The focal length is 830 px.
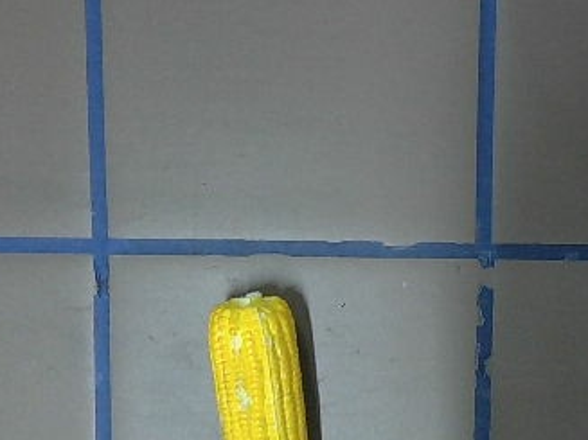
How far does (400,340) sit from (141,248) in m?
0.172

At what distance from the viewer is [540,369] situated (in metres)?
0.504

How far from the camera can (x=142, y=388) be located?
1.767 ft

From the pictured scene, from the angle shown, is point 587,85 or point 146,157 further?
point 146,157

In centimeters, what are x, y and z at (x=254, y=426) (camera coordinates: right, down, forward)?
(-2.3, 12.0, 48.5)

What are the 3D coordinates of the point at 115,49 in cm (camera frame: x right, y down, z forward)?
(-10.8, -10.4, 53.0)

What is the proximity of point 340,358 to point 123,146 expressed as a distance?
18.9cm

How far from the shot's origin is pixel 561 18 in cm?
49.2

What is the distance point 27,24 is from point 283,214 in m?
0.195

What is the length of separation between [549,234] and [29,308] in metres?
0.329

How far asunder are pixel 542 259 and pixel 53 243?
0.305 metres

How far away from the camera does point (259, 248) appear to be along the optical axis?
0.524 metres

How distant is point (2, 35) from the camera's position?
539 millimetres

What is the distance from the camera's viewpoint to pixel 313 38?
20.20 inches

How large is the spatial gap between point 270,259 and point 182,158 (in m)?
0.083

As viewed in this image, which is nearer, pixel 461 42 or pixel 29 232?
pixel 461 42

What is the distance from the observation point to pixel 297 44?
0.515m

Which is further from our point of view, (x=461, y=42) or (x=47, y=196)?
(x=47, y=196)

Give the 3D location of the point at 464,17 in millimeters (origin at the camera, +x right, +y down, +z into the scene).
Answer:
(103, -122, 500)

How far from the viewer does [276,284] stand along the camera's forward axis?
1.719 ft

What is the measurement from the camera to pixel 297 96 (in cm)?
51.6
